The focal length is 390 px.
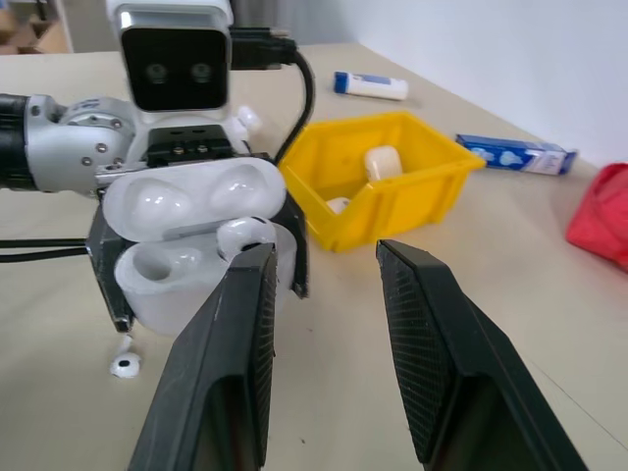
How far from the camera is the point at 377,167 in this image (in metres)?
0.461

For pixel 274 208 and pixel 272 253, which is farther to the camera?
pixel 274 208

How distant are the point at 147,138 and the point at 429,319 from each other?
173 millimetres

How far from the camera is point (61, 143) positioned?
0.756ft

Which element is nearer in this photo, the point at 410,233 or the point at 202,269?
the point at 202,269

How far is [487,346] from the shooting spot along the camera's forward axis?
60 mm

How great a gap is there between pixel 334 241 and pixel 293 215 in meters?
0.212

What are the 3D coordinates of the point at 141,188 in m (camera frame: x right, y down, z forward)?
(-0.052, -0.014, 0.117)

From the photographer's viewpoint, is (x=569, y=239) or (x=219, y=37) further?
(x=569, y=239)

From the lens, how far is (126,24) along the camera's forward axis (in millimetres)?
146

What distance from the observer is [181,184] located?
0.121m

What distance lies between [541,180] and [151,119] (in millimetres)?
560

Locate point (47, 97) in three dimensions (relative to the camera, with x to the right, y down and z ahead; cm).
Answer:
(-16.8, -8.7, 24.1)

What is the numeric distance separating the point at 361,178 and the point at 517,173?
257 millimetres

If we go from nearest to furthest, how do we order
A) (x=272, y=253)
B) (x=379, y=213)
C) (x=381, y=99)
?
(x=272, y=253), (x=379, y=213), (x=381, y=99)

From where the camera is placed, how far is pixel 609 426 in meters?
0.282

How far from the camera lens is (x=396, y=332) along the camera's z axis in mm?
83

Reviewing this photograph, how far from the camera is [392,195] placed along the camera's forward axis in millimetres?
360

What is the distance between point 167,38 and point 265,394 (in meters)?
0.146

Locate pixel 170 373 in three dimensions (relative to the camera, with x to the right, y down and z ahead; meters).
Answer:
(-0.022, 0.022, 0.059)

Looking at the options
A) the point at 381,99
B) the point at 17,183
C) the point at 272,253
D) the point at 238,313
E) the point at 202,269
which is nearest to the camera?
the point at 238,313

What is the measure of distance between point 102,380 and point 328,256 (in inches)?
8.36

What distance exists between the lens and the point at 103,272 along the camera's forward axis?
0.133 meters
